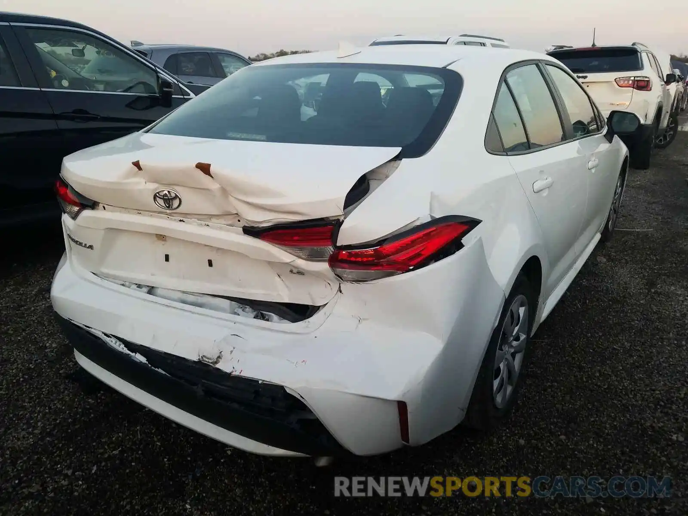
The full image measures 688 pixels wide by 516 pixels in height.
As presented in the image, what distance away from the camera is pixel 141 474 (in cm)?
194

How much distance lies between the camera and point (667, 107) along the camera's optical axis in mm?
8555

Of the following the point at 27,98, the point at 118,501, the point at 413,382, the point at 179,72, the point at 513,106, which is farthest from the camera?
the point at 179,72

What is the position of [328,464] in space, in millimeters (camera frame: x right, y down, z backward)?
(-51, 670, -1698)

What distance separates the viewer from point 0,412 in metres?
2.27

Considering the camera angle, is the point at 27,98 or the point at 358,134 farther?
the point at 27,98

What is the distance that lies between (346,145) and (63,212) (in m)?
1.17

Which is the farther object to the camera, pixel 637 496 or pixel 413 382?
pixel 637 496

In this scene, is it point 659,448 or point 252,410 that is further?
point 659,448

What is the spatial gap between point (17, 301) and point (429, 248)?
2914mm

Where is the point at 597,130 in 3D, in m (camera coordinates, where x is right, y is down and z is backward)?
(1.62, -0.81, -3.35)

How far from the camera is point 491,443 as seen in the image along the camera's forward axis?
2.10 meters

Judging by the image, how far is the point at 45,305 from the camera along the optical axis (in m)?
3.21

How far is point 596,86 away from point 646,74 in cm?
65

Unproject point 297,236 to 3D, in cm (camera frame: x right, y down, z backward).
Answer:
(-13, -6, -149)

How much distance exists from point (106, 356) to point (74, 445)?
52cm

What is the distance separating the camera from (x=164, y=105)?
4.28m

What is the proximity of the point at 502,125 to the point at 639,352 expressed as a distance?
1492 millimetres

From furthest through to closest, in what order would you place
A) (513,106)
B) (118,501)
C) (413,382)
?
(513,106), (118,501), (413,382)

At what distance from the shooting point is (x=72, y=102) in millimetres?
3748

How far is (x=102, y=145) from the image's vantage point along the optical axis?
213 cm

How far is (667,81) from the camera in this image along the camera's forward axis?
8711 millimetres

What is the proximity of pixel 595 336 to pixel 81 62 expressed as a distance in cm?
400
